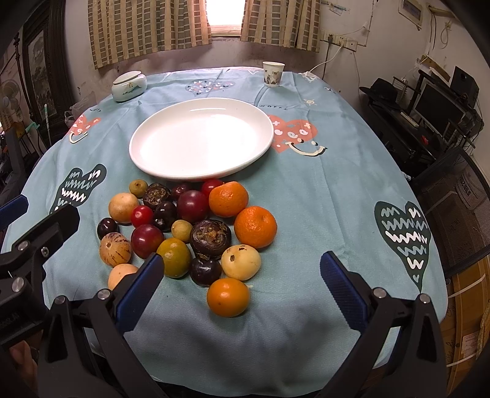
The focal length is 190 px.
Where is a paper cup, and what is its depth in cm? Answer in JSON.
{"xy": [273, 69], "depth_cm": 48.9}
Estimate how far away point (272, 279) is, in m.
0.19
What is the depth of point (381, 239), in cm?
20.9
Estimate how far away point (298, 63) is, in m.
0.95
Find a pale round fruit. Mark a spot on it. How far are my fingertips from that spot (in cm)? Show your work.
Where the fingertips would meet: pixel (244, 252), depth ≈ 12.9 cm
Pale round fruit: pixel (240, 260), depth ≈ 16.9 cm
Ahead = object depth − fingertip depth = 16.9 − 12.9 = 4.0 cm
Right of the fingertips ≈ -0.3 cm
Down from the fingertips ≈ 2.0 cm
Straight-line distance = √(ahead² + right² + down²) = √(4.0² + (-0.3)² + 2.0²) = 4.5 cm
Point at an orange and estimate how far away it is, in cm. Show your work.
Location: (256, 227)
Edge pixels: (235, 219), (275, 234)
Size in the image = √((275 − 235)² + (234 − 219)²) = 43 px
Real size ≈ 4.5 cm
Depth = focal length × real size / size in the image = 190 × 4.5 / 43 = 19.9 cm
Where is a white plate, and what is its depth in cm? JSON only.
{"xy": [201, 138], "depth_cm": 32.8}
